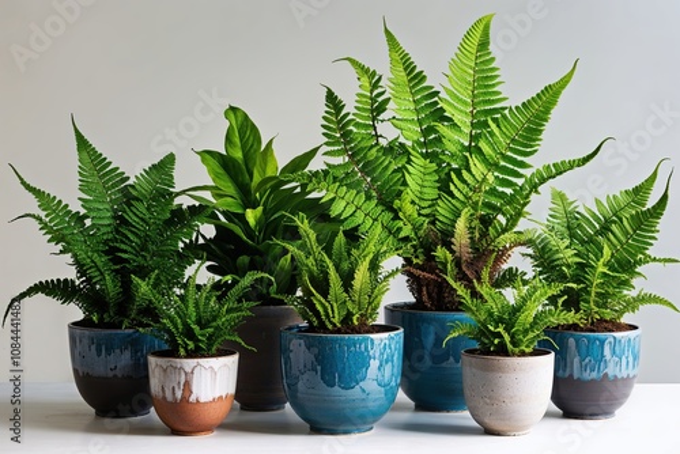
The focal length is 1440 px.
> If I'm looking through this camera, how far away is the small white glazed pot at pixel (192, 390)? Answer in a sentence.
The estimated depth of the small white glazed pot at pixel (192, 390) from the camera is 1.7 metres.
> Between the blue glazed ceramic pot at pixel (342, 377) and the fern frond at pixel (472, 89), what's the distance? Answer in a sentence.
The real-world distance between the blue glazed ceramic pot at pixel (342, 377) and the fern frond at pixel (472, 89) is approximately 0.4 metres.
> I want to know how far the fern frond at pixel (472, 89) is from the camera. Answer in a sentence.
Looking through the camera, the fern frond at pixel (472, 89) is about 1.9 metres away.
